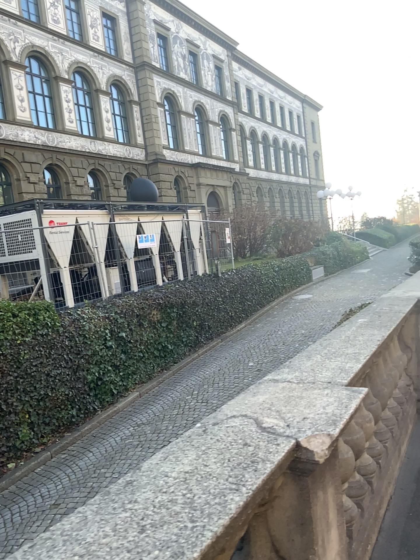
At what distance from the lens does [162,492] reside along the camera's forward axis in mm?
1021

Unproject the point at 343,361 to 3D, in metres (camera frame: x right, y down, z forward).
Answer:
(0.60, 0.39, 2.05)

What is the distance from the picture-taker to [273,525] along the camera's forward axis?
147 cm

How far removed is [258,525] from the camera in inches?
58.4

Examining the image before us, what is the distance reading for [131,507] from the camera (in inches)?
38.1

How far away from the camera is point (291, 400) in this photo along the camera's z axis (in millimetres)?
1567

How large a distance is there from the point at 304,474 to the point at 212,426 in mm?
326

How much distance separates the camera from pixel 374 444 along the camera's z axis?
2.87m

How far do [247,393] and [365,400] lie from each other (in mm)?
1508

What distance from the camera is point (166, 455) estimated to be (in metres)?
1.22

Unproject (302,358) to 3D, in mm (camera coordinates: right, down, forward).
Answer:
(422, 386, 2104)

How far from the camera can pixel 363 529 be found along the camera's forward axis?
2279 mm

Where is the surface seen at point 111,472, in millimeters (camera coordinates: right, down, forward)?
(-248, 506, 1180)

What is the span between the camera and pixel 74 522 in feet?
3.12
